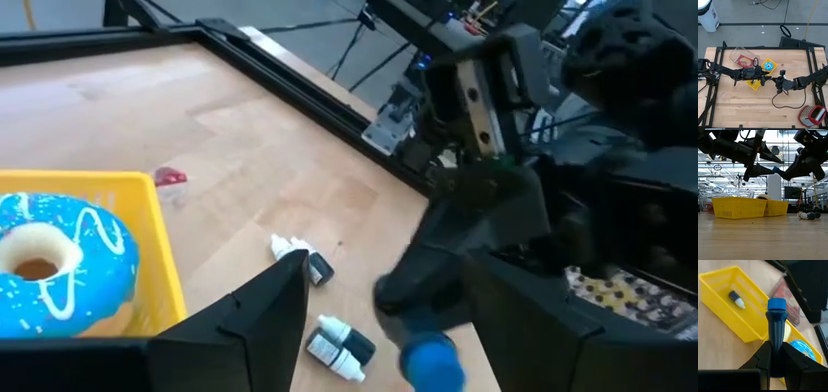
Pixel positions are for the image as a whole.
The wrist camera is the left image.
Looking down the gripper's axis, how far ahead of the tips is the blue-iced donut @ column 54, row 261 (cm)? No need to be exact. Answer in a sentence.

Measured along the approach axis, the fingertips are short of the blue-iced donut @ column 54, row 261 by 5 centimetres.

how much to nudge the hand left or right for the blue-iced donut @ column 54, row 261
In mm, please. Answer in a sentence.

Taken left-right from the claw, the blue-iced donut @ column 54, row 261 is located 149 millimetres left.

